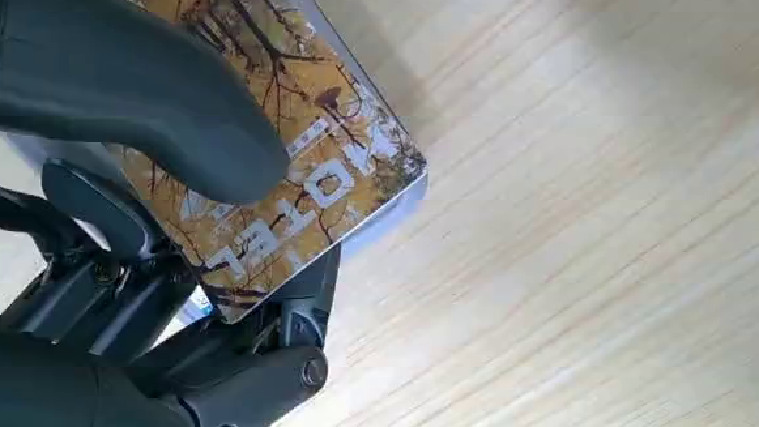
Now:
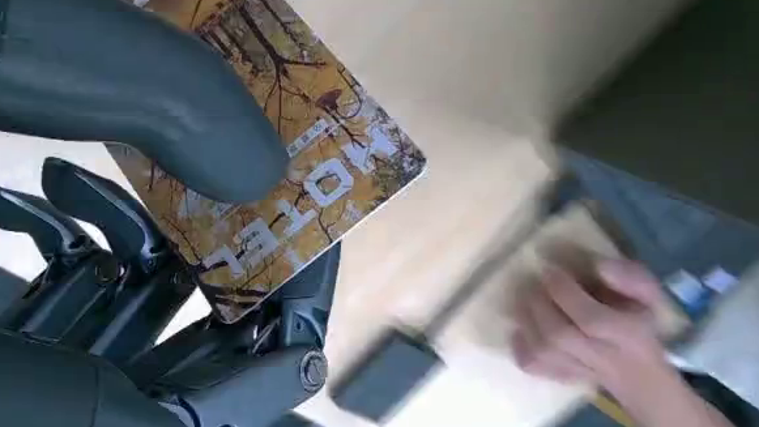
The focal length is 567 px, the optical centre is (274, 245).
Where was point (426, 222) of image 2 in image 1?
out of view
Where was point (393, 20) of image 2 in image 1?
[736, 275]
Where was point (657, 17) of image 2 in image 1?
out of view
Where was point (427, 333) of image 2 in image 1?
out of view
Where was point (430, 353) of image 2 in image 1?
out of view
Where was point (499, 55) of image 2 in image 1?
out of view
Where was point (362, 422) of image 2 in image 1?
out of view
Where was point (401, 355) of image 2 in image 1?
out of view
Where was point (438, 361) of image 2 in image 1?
out of view
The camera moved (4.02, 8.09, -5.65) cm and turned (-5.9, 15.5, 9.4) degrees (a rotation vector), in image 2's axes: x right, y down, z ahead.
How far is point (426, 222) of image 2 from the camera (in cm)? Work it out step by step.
Same point in image 1: out of view, so can't triangulate
Depth ≈ 36.6 cm
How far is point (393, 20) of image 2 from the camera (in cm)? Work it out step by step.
Same point in image 1: (736, 275)
Lens distortion: small
Without the rotation = (736, 275) rotated by (5.9, -15.5, -9.4) degrees = (519, 163)
Disparity in y = 163 - 20 = 143 px
Pixels from centre = 163 - 245 = -82 px
Depth = (focal length × move down - pixels from centre × move ahead) / disparity = (567 × 8.09 - (-82) × (-5.65)) / 143 = (4587.03 - 463.3) / 143 = 4123.73 / 143 = 28.8 cm
